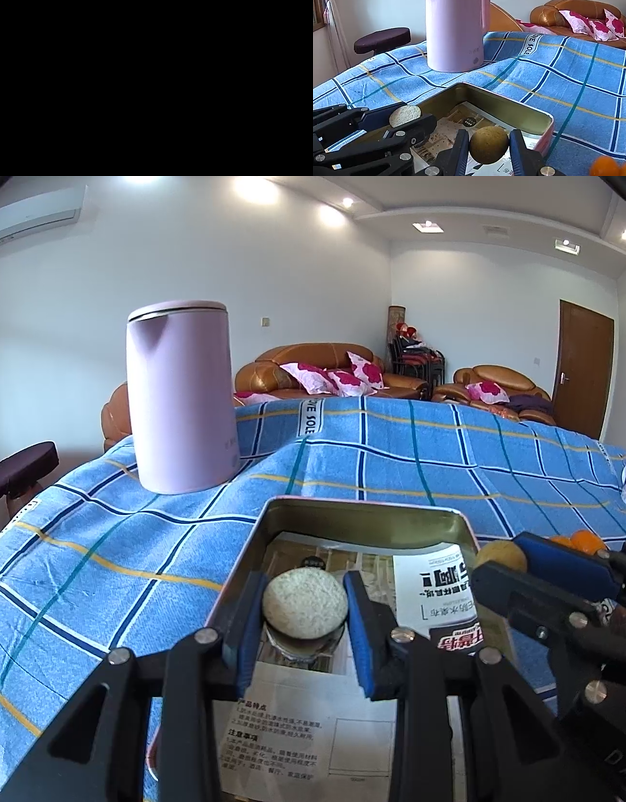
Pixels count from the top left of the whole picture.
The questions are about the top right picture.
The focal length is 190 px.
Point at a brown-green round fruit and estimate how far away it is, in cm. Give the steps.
Location: (489, 144)
Edge pixels: (489, 125), (489, 164)
Size in pixels = 164 - 125 = 39 px
Physical size ~ 2.5 cm
Distance = focal length * physical size / size in pixels = 190 * 2.5 / 39 = 12.2 cm
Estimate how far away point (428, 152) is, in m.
0.21
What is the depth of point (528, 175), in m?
0.07
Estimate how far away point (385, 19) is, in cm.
186.5
